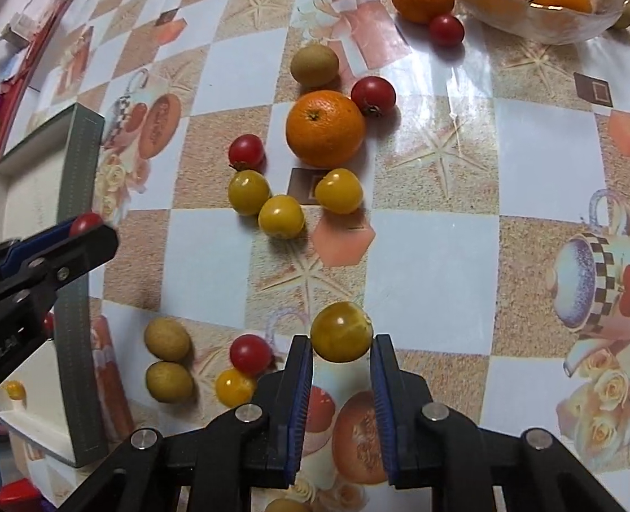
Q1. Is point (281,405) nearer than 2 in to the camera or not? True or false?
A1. False.

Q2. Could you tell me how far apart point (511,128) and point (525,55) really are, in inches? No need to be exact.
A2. About 2 in.

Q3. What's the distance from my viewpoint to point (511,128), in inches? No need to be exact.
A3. About 6 in.

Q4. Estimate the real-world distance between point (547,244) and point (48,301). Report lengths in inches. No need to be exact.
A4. About 9 in.

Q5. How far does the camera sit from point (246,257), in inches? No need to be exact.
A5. About 7 in.

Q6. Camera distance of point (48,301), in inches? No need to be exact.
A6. About 4 in.

